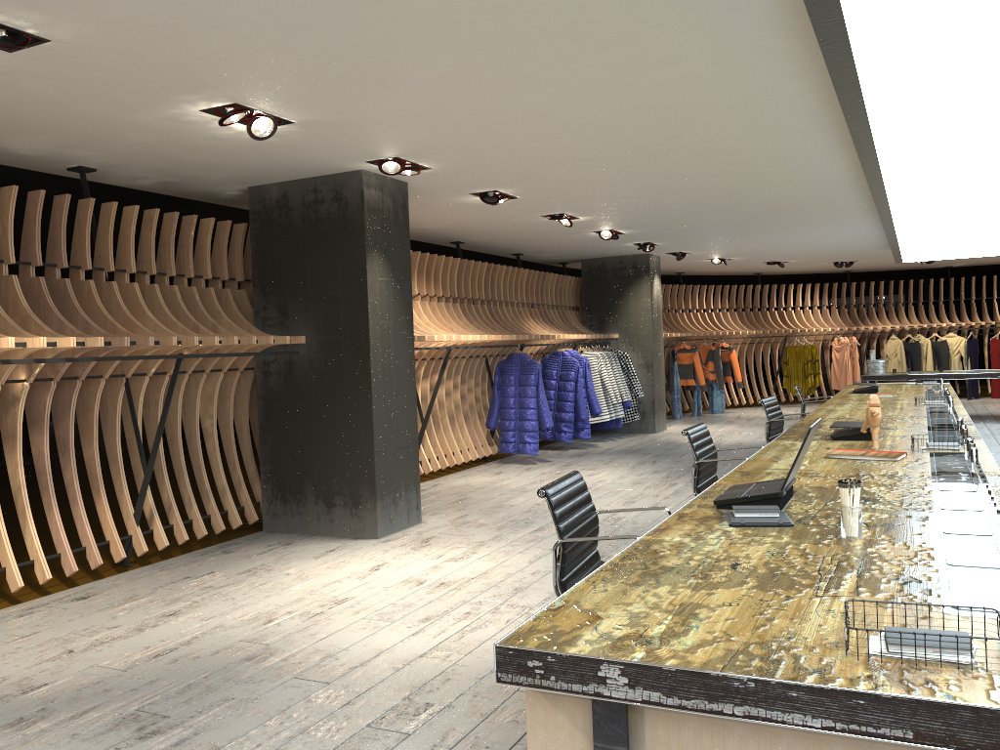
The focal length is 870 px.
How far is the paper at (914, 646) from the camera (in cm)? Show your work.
Endpoints: (869, 640), (950, 646)
Real size ≈ 16.4 cm
Size in the image = √((950 − 869)² + (646 − 640)²) = 81 px
Distance = focal length × real size ÷ size in the image = 870 × 16.4 ÷ 81 = 176.1 cm
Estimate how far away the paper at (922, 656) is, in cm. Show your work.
Endpoints: (870, 653), (972, 659)
Real size ≈ 20.5 cm
Size in the image = √((972 − 870)² + (659 − 653)²) = 102 px
Distance = focal length × real size ÷ size in the image = 870 × 20.5 ÷ 102 = 174.9 cm
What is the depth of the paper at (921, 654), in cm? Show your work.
Endpoints: (868, 645), (973, 657)
Real size ≈ 21.3 cm
Size in the image = √((973 − 868)² + (657 − 645)²) = 106 px
Distance = focal length × real size ÷ size in the image = 870 × 21.3 ÷ 106 = 174.8 cm
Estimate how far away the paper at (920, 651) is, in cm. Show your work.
Endpoints: (868, 639), (972, 648)
Real size ≈ 21.0 cm
Size in the image = √((972 − 868)² + (648 − 639)²) = 104 px
Distance = focal length × real size ÷ size in the image = 870 × 21.0 ÷ 104 = 175.7 cm
